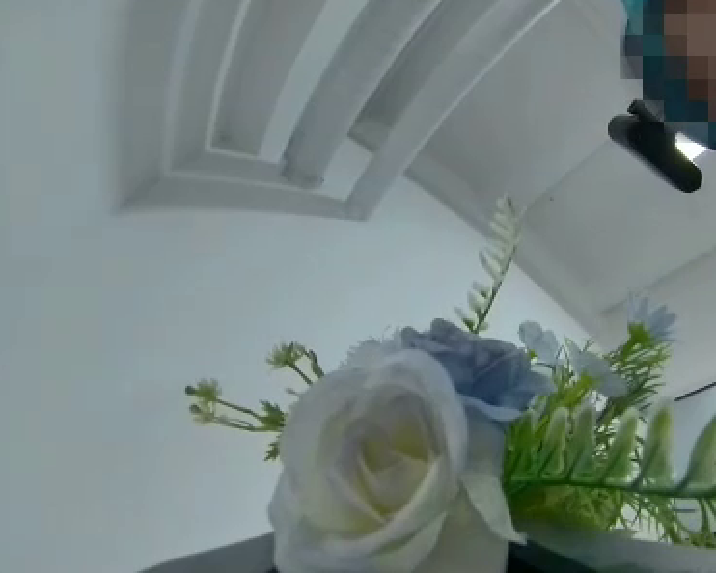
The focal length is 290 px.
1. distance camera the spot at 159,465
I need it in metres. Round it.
0.37
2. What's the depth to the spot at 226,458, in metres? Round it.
0.42
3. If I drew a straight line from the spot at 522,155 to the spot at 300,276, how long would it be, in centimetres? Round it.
182
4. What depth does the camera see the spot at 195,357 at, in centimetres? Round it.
50
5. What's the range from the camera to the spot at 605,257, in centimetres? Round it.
195
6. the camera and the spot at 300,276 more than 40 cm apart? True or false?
true
